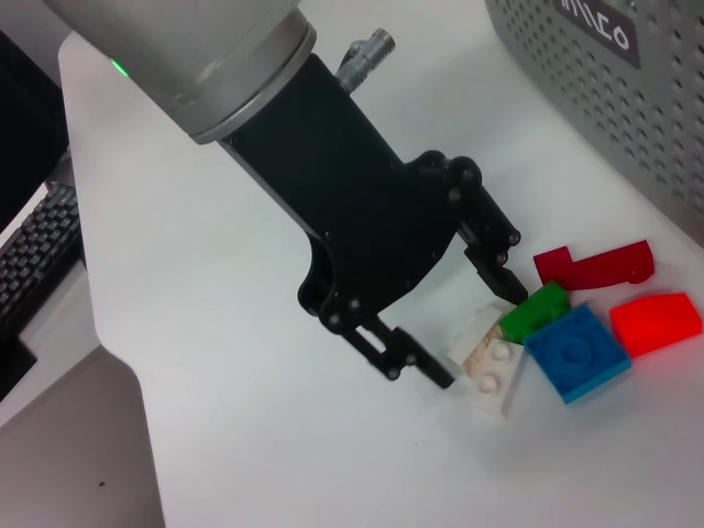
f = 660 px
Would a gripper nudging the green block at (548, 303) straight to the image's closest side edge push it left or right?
right
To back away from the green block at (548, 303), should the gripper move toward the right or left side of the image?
left
